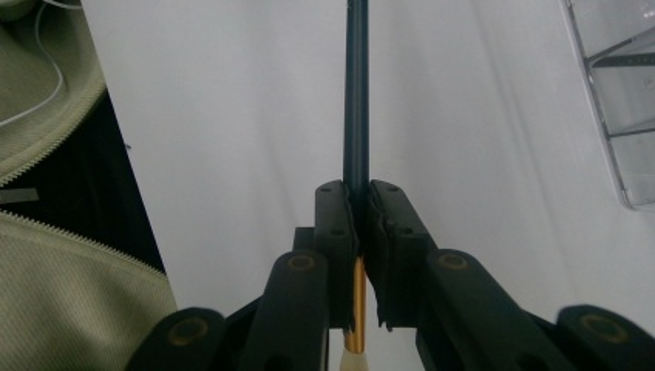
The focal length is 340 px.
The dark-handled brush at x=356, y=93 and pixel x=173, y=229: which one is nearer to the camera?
The dark-handled brush at x=356, y=93
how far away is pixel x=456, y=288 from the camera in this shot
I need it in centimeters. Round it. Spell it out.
Six centimetres
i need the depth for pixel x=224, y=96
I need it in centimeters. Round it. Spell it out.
Nineteen centimetres
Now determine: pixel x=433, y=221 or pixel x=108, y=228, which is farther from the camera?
Pixel x=108, y=228
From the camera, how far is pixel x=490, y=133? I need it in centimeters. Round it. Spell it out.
Eighteen centimetres
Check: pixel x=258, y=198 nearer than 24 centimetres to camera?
Yes
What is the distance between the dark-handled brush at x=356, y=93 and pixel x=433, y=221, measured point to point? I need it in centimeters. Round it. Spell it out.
Twelve centimetres
